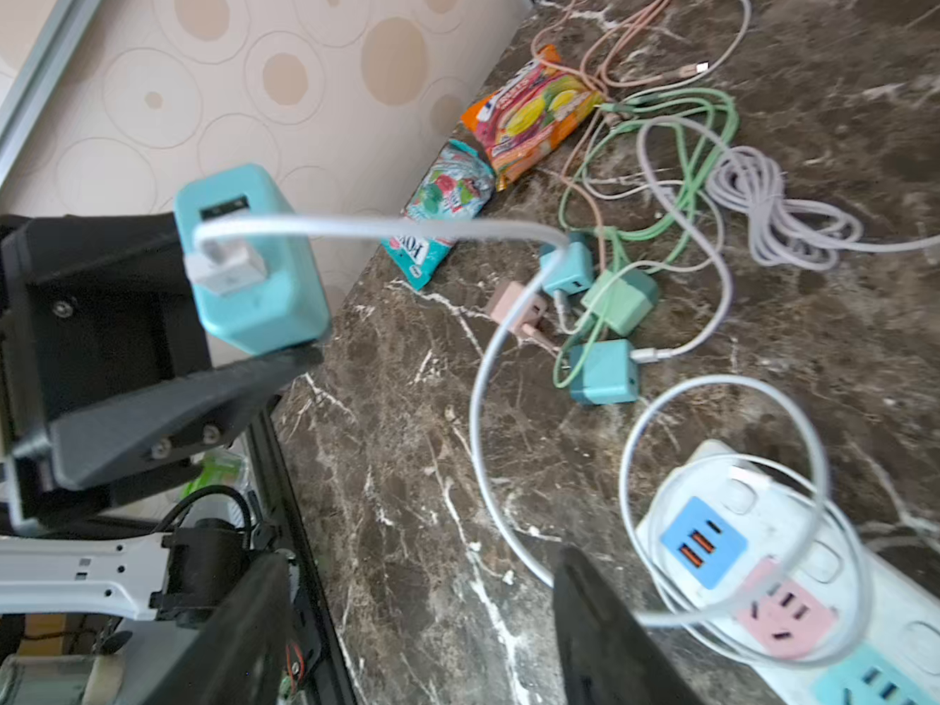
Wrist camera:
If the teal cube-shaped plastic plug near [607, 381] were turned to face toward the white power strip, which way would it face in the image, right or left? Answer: Right
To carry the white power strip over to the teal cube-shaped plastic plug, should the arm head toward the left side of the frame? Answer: Yes
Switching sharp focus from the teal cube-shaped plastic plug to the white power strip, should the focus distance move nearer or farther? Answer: Nearer
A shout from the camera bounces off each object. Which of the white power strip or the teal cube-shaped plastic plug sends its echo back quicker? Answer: The white power strip
